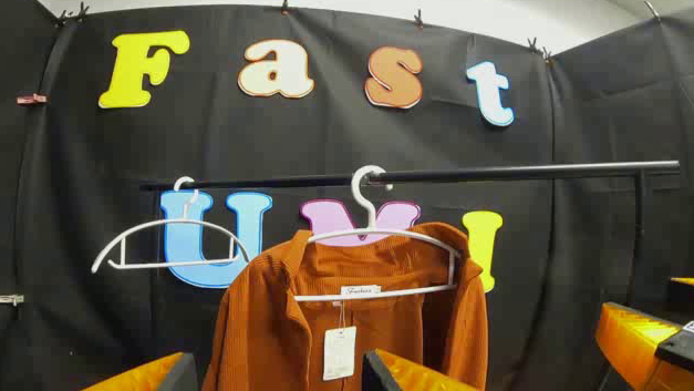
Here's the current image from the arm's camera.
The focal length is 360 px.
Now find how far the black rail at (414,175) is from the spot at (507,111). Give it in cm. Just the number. 94.3
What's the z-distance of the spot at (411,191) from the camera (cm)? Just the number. 107.3
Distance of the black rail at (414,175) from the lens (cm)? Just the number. 45.8
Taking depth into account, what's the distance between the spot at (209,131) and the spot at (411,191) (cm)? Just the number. 64.5
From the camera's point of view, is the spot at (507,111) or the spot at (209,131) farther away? spot at (507,111)
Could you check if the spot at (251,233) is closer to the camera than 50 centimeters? No
